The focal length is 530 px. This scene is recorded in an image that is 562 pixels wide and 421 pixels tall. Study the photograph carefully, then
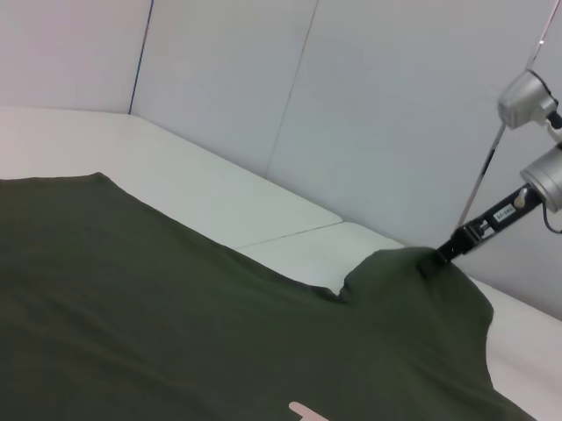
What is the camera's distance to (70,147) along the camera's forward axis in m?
0.850

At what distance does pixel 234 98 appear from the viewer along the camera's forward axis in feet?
3.461

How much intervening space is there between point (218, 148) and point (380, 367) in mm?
691

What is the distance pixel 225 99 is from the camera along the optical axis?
42.00 inches

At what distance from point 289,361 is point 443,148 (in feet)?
1.702

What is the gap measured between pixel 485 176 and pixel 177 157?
0.529m

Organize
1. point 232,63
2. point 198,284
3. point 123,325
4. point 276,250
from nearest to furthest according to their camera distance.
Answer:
point 123,325 → point 198,284 → point 276,250 → point 232,63

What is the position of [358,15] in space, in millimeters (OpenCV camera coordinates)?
(141, -336, 909)

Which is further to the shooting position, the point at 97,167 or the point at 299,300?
the point at 97,167

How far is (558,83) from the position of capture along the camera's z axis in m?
0.762

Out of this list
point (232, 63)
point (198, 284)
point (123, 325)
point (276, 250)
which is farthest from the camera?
point (232, 63)

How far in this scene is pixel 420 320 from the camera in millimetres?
594

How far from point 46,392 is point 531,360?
20.96 inches

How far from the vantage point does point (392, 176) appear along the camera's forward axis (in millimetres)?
910

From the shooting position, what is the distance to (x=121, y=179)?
2.604 feet

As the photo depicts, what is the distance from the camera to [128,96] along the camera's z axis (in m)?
1.168

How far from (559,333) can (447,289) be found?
207 millimetres

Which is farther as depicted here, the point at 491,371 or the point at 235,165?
the point at 235,165

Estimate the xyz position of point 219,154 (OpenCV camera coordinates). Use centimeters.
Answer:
(-11.5, -12.1, 109.5)

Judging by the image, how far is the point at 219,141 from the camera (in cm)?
109.1

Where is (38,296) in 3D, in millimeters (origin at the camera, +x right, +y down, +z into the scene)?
(-200, 70, 456)

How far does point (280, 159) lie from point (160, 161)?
0.229 m

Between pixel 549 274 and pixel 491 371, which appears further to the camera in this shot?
pixel 549 274
